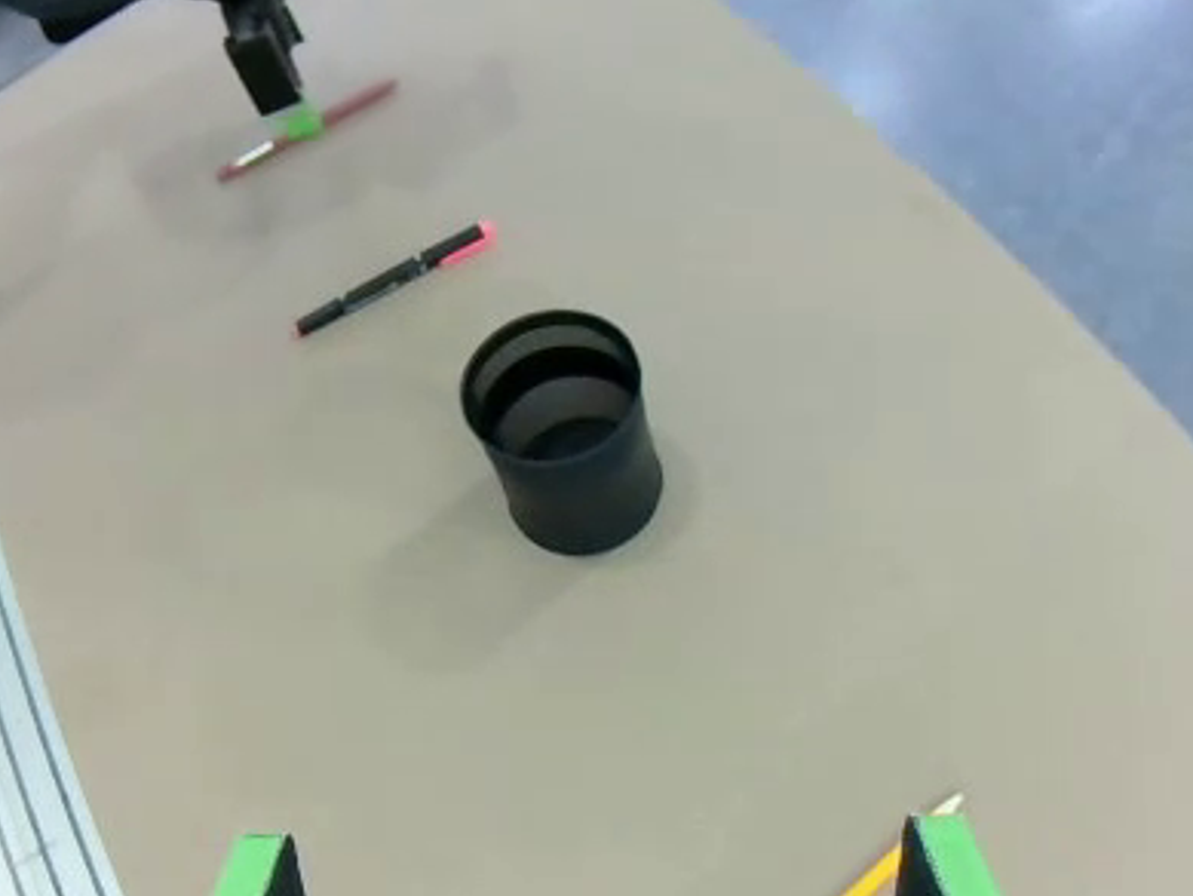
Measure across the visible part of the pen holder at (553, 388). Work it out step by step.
Physical size ≈ 12.1 cm
Edges: (536, 314), (586, 554)
Apparent size = √((586 − 536)² + (554 − 314)²) = 245 px
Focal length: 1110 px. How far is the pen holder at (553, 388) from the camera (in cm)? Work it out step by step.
Distance from the camera = focal length × physical size / apparent size = 1110 × 12.1 / 245 = 54.8 cm
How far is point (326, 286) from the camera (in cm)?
67.1
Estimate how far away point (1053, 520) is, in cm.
53.2
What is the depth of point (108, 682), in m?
0.576
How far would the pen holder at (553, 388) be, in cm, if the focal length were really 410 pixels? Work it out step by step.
Distance from the camera = focal length × physical size / apparent size = 410 × 12.1 / 245 = 20.2 cm
